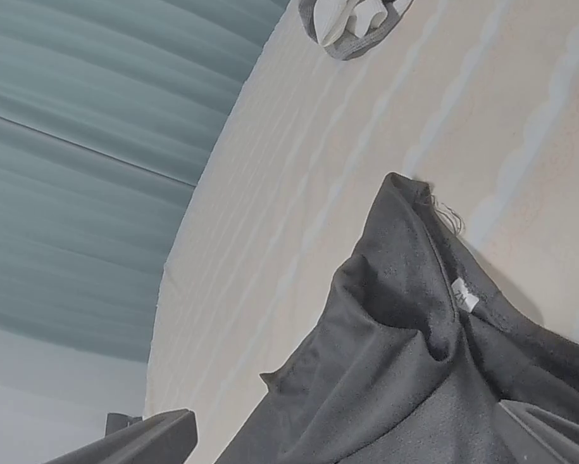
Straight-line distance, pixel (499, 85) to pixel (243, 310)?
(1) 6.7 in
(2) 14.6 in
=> (2)
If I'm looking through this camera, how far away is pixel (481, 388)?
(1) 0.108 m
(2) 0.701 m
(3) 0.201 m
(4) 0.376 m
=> (1)
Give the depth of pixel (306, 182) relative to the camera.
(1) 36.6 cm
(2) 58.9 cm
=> (1)
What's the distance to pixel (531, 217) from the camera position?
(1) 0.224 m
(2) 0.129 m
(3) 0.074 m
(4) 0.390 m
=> (2)
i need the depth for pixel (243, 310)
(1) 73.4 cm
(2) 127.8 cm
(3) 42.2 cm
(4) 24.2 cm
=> (3)
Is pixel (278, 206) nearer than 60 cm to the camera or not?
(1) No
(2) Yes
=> (2)
